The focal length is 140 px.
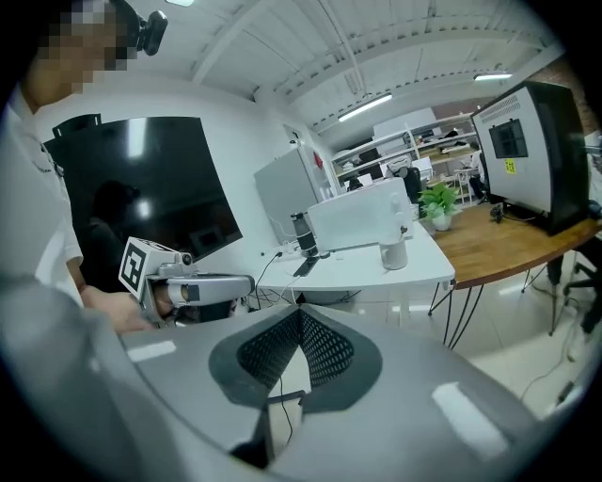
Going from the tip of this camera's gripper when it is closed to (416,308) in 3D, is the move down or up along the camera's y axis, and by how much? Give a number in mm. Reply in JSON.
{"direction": "down", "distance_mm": 497}

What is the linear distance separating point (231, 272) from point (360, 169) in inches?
142.45

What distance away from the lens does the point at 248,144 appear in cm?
128.2

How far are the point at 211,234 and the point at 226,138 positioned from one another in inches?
43.30

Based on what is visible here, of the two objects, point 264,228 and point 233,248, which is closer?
point 233,248

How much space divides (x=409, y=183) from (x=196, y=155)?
2.162 m

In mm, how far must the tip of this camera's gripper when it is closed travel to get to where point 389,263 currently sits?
404

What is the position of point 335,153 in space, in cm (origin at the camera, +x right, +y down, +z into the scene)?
(99.9, -256.6, 393.1)

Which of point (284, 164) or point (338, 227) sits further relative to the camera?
point (284, 164)

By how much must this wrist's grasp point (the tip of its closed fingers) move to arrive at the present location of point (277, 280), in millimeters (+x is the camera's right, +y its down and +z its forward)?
(-110, 148, 549)

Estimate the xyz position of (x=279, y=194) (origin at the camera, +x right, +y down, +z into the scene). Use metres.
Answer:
(-0.200, -0.382, 1.214)

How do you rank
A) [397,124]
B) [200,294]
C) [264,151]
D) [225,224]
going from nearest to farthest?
[200,294]
[225,224]
[264,151]
[397,124]

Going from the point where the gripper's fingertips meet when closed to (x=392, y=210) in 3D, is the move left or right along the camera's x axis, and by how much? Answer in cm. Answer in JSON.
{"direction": "right", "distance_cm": 37.0}

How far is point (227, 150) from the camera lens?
107.7 centimetres

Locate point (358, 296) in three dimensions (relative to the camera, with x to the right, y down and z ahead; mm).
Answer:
(557, 577, 1300)

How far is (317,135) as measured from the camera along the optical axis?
129.06 inches

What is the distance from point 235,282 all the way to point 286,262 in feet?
2.262

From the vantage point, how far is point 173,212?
429 millimetres

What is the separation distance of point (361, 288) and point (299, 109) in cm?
326.5

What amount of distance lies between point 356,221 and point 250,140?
1.442 metres

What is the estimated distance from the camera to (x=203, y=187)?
543 mm

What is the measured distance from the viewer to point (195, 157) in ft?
1.687

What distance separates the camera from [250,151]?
1295 mm

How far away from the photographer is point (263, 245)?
4.151ft

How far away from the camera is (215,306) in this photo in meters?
0.179

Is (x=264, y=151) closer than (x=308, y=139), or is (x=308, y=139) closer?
(x=264, y=151)

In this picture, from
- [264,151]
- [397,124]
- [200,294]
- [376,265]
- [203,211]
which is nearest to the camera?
[200,294]
